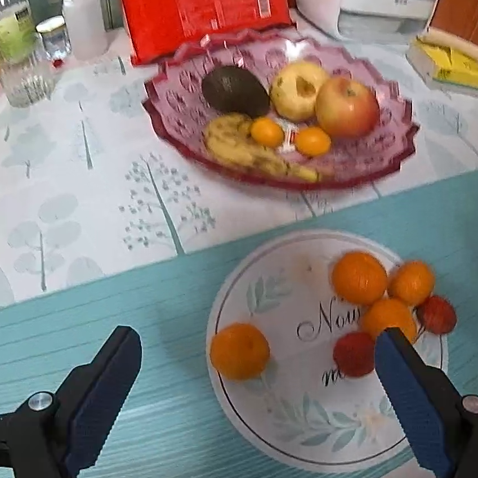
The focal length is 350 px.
The span of the lone orange from edge to edge is 0.040 metres.
The lone orange appears at a camera distance of 0.219 metres.
Between the worktop and the white plate, the one that comes first in depth is the white plate.
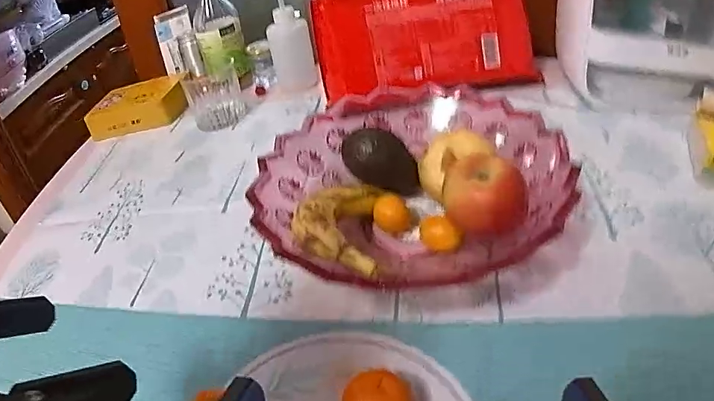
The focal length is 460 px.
The span of the avocado from edge to edge is 0.054 metres.
The avocado appears at a camera distance of 0.409 metres.
